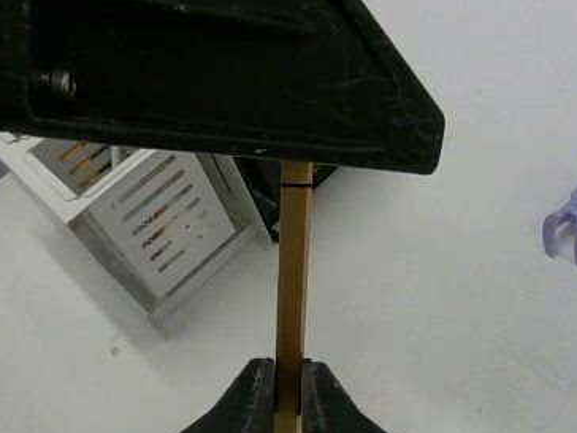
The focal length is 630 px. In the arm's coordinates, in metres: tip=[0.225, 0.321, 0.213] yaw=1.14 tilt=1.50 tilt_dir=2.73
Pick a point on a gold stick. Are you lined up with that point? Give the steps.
Gold stick: pixel (297, 173)
Going straight down, the gripper lands at: (286, 373)
Offset right in the picture ≈ 0.013 m
Offset up in the picture ≈ 0.026 m
Picture right, in the arm's axes = (cos(yaw), sin(yaw)) = (cos(1.14), sin(1.14)) = (0.418, 0.909)
Picture up, in the arm's axes = (-sin(yaw), cos(yaw)) = (-0.909, 0.418)
Move = offset right × picture right + offset up × picture up = 0.013 × (0.418, 0.909) + 0.026 × (-0.909, 0.418) = (-0.018, 0.023) m
Goal = tip + move = (0.225, 0.321) + (-0.018, 0.023) = (0.207, 0.344) m
Distance to move = √((-0.018)² + 0.023²) = 0.029 m
Lined up (within 0.02 m)? 0.029 ≥ 0.02, so no
